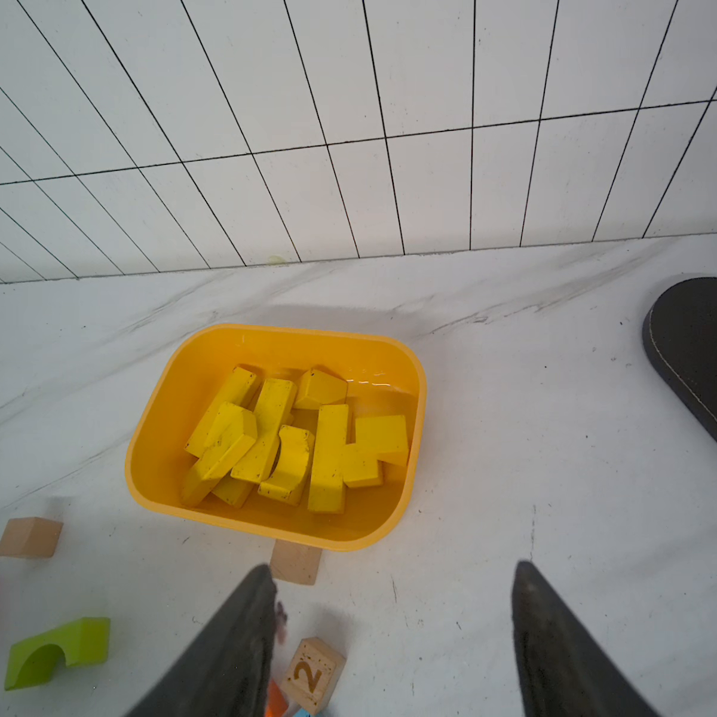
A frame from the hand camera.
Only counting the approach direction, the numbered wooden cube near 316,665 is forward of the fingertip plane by 9.6 cm.
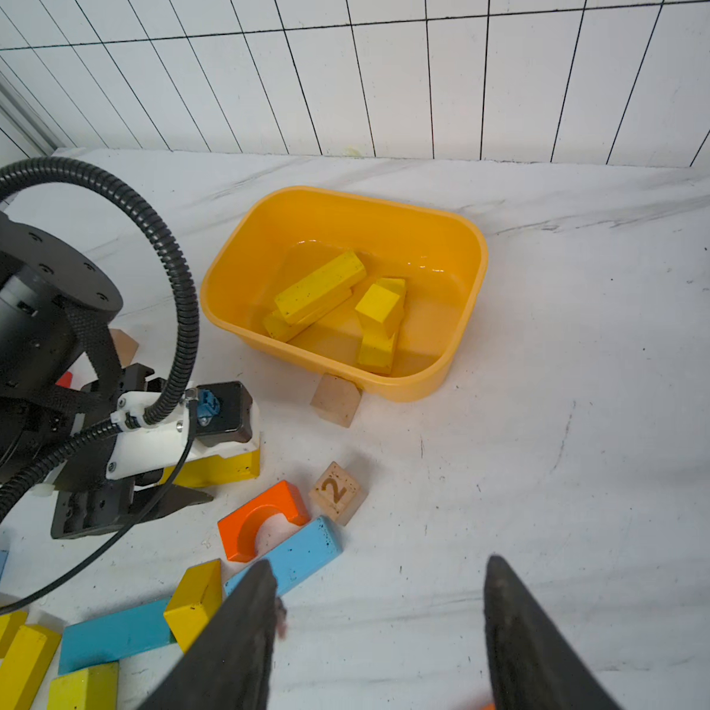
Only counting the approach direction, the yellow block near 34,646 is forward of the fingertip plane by 11.3 cm.
